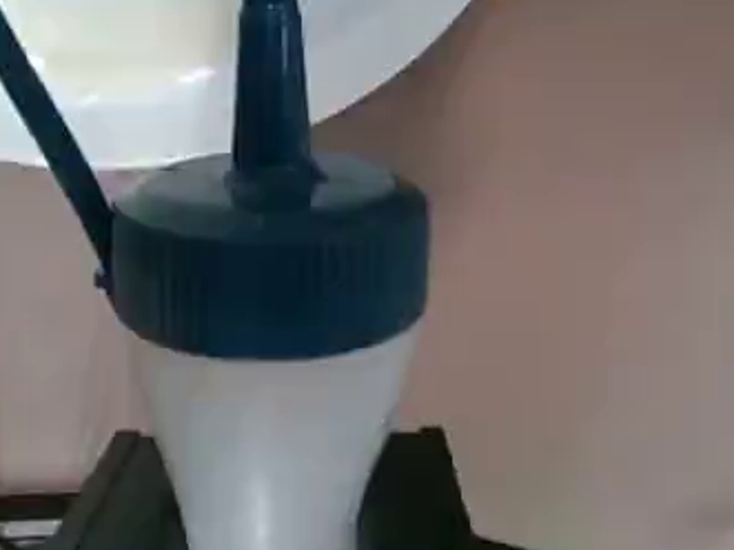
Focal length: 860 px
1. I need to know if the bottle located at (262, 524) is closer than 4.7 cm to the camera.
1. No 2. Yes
1
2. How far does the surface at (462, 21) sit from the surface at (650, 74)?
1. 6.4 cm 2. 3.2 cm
1
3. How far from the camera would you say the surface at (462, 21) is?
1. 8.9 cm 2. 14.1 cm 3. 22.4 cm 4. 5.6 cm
3
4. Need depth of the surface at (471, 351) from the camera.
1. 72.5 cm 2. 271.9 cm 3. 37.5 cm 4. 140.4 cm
3
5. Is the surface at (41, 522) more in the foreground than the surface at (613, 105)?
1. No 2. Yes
1
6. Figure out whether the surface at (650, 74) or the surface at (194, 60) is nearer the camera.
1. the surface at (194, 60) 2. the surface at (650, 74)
1
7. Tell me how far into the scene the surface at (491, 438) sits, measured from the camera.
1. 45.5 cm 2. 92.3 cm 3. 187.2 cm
1
